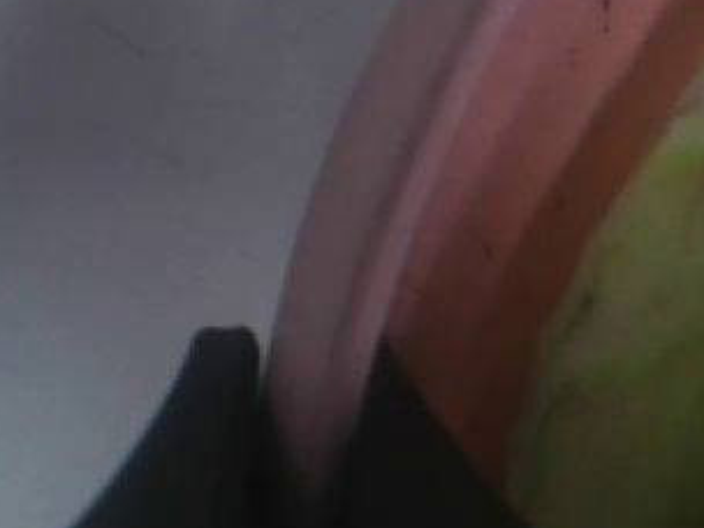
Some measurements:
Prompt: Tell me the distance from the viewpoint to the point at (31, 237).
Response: 8.2 inches.

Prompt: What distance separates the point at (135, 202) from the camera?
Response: 8.5 inches.

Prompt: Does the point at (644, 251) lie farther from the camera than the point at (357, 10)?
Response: No.

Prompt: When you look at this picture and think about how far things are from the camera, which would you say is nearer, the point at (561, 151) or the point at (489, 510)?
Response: The point at (489, 510).

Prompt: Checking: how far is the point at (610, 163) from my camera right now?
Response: 5.1 inches.

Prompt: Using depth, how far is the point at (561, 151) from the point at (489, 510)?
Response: 2.0 inches.

